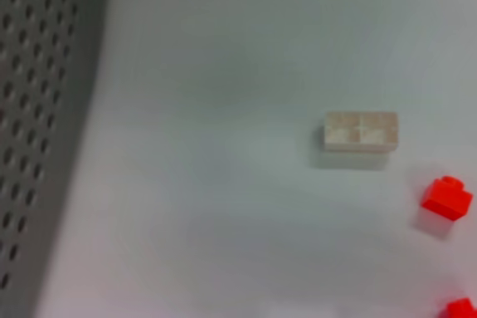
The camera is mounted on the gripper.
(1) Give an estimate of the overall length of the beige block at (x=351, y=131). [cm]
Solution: 3.1 centimeters
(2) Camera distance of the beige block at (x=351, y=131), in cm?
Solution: 21.7 centimeters
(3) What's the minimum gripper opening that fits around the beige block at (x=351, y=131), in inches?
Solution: 0.7 inches
